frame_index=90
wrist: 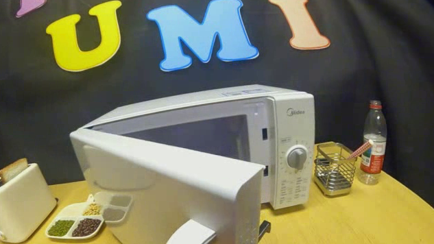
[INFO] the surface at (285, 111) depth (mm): 351
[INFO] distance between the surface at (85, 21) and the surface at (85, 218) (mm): 797
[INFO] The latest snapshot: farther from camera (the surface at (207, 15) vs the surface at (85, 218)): surface at (207, 15)
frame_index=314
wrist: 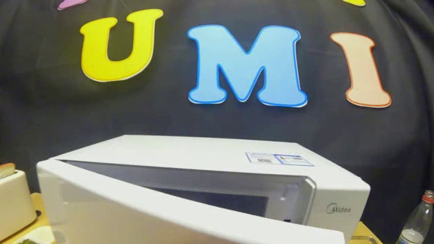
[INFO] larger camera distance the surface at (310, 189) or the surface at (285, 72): surface at (285, 72)
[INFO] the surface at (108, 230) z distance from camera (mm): 147
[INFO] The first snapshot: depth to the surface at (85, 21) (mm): 681
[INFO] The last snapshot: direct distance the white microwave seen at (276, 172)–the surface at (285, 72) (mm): 501
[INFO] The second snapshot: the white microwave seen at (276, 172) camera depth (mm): 214
